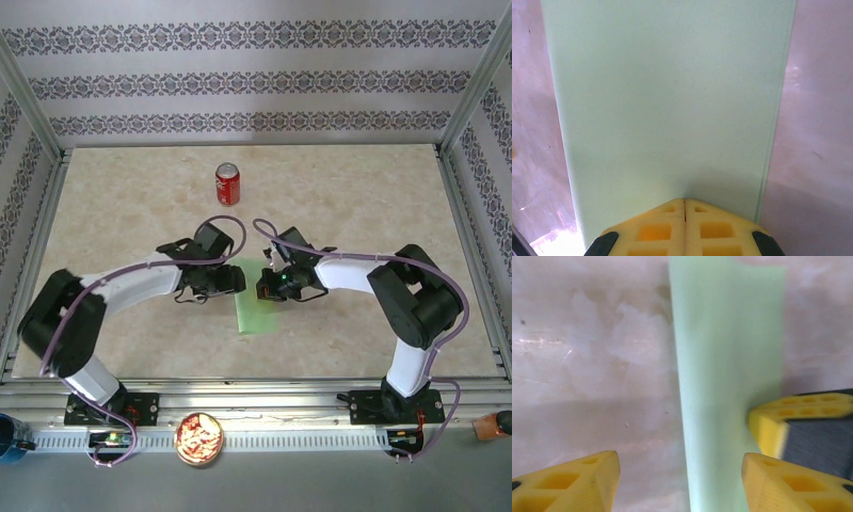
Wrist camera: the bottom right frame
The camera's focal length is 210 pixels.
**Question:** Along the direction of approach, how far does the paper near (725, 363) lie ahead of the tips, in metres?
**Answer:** approx. 0.065 metres

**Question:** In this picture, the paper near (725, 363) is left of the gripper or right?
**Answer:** right

